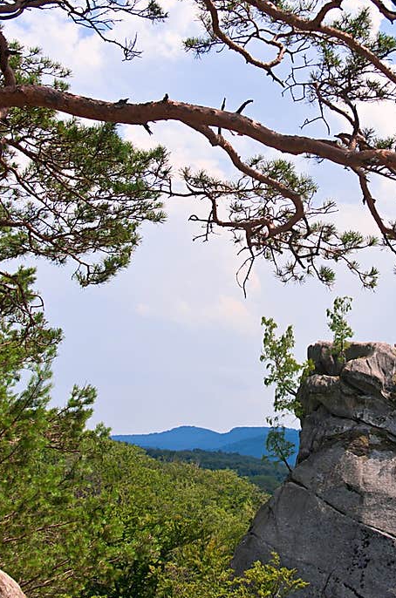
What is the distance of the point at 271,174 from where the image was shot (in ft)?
20.0

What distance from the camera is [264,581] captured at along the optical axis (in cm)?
1207

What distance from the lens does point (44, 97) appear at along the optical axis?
4.67m

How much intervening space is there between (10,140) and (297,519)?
9934mm

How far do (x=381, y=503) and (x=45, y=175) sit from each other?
9.35m

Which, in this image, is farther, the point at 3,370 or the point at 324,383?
the point at 324,383

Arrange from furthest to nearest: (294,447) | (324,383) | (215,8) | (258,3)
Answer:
(294,447), (324,383), (215,8), (258,3)

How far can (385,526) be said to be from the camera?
13.1 metres

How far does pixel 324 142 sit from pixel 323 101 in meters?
1.31

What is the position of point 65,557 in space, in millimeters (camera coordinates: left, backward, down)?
(1233, -7371, 2435)

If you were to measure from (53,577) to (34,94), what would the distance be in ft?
15.1

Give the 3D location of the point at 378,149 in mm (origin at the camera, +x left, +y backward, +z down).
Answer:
(-1100, -4618, -909)

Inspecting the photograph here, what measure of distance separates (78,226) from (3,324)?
1651mm

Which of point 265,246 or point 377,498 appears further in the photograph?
point 377,498

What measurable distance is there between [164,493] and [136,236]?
19.7 m

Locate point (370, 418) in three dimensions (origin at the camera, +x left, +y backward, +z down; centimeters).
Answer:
(-332, -1462, 232)

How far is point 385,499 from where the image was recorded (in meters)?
13.4

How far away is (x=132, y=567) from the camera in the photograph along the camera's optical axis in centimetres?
1570

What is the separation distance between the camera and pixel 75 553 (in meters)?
7.18

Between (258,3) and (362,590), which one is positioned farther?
(362,590)

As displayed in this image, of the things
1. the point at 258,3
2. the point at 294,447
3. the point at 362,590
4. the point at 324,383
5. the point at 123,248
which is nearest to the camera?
the point at 258,3

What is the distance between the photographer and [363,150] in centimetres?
490

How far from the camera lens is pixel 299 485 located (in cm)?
1435
